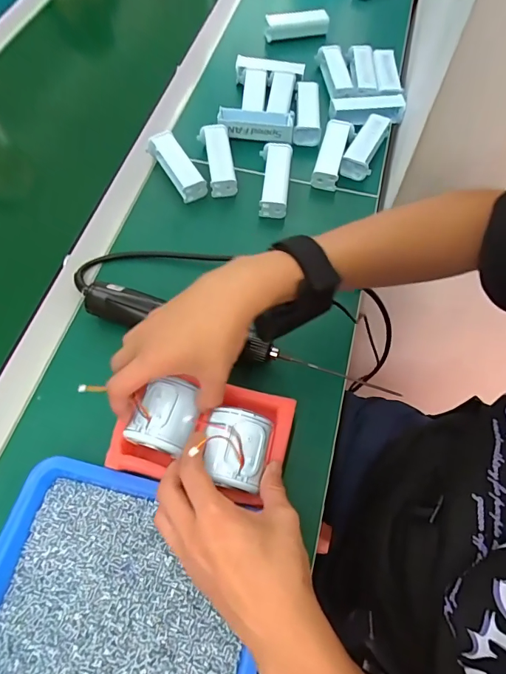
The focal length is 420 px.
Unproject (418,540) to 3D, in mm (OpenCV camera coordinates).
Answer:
(146, 180, 365)

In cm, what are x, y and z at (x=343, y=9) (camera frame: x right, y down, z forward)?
(18.0, -65.7, 84.5)

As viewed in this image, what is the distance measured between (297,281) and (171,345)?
0.101 m

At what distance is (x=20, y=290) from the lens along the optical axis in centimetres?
146.3

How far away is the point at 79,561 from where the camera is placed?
335mm

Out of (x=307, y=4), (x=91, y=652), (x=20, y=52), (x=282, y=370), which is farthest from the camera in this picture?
(x=20, y=52)

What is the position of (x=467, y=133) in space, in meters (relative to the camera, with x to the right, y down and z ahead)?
(0.217, -0.206, 0.424)

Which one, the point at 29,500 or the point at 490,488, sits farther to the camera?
the point at 29,500

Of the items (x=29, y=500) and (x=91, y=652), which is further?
(x=29, y=500)

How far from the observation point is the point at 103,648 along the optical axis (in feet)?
1.000

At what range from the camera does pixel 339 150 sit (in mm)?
604

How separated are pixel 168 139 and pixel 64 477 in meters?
0.428

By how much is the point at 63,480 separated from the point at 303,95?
0.618 metres

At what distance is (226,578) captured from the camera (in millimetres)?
251

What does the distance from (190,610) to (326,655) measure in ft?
0.414

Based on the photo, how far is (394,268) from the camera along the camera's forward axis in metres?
0.336

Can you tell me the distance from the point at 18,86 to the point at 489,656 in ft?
7.630

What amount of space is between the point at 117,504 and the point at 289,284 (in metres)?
0.239

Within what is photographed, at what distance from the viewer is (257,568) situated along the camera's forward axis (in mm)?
247

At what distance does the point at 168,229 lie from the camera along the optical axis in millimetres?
550

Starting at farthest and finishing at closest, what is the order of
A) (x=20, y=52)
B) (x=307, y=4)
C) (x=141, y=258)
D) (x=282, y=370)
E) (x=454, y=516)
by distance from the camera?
1. (x=20, y=52)
2. (x=307, y=4)
3. (x=141, y=258)
4. (x=282, y=370)
5. (x=454, y=516)

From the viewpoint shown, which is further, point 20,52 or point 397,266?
point 20,52

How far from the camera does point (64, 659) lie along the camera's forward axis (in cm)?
30.3
